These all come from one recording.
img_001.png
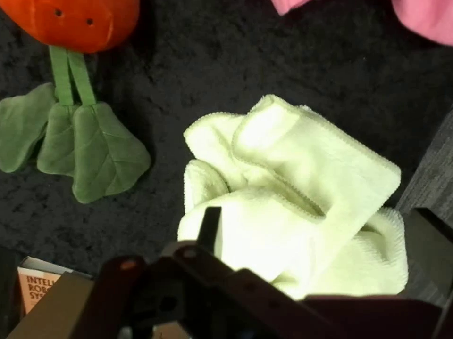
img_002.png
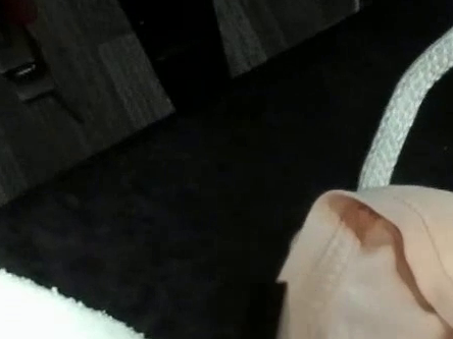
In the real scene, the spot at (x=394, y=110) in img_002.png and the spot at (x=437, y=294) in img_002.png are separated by 3.7 inches, point to point.
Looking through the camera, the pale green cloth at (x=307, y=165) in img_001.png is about 10.0 inches away.
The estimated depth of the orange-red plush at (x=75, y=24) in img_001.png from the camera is 8.1 inches.
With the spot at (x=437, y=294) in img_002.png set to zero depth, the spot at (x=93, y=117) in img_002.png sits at 41.5 inches.
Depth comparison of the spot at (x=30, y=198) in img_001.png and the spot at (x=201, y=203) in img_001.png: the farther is the spot at (x=30, y=198) in img_001.png.
